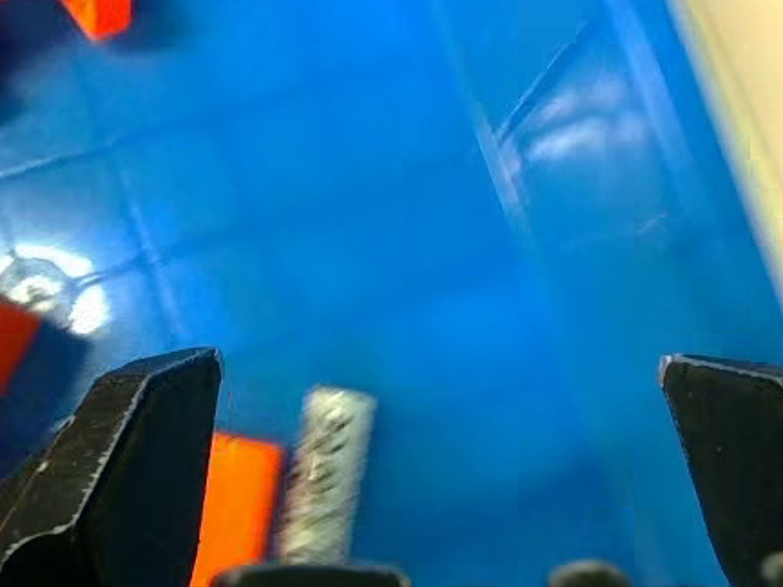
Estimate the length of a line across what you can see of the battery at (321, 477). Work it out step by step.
True size ≈ 1.4 cm
Endpoints: (288, 471), (359, 485)
Size in the image = √((359 - 288)² + (485 - 471)²) = 72 px
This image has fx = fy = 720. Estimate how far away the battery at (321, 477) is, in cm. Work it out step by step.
Depth = focal length × true size / size in the image = 720 × 1.4 / 72 = 14.0 cm
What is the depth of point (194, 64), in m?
0.15
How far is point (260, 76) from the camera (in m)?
0.15
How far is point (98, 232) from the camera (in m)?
0.14
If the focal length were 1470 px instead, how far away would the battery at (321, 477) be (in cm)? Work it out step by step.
Depth = focal length × true size / size in the image = 1470 × 1.4 / 72 = 28.6 cm
